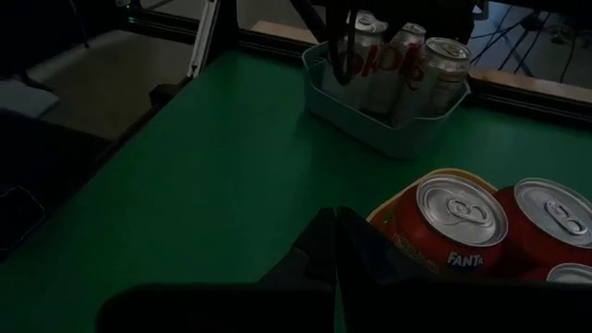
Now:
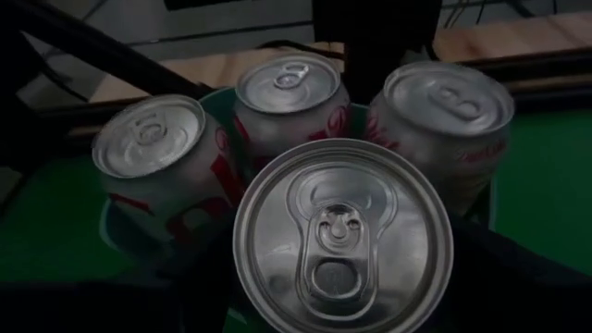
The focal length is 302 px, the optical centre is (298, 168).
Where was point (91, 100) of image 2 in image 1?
[251, 29]
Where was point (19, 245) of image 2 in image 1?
[218, 79]
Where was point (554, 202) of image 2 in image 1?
[497, 144]
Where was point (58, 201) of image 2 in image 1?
[236, 68]
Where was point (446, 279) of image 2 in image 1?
on the gripper
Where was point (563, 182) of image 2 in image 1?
[505, 139]
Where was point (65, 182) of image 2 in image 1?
[239, 62]
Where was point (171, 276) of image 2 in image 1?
on the gripper
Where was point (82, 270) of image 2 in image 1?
[253, 96]
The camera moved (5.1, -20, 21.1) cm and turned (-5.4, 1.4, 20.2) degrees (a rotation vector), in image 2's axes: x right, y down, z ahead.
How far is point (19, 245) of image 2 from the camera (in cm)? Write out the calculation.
Same point in image 1: (218, 79)
Lens distortion: small
With the camera's turn undone = (218, 79) rotated by (5.4, -1.4, -20.2) degrees = (176, 83)
Disparity in y = 83 - 245 = -162 px
Pixels from centre = 83 - 168 = -85 px
Depth = (focal length * move down - pixels from centre * move ahead) / disparity = (302 * (-20) - (-85) * 21.1) / (-162) = (-6040 - (-1793.5)) / (-162) = -4246.5 / (-162) = 26.2 cm
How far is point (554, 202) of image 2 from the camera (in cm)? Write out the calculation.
Same point in image 1: (497, 144)
Lens distortion: small
With the camera's turn undone = (497, 144) rotated by (5.4, -1.4, -20.2) degrees = (466, 49)
Disparity in y = 49 - 202 = -153 px
Pixels from centre = 49 - 168 = -119 px
Depth = (focal length * move down - pixels from centre * move ahead) / disparity = (302 * (-20) - (-119) * 21.1) / (-153) = (-6040 - (-2510.9)) / (-153) = -3529.1 / (-153) = 23.1 cm
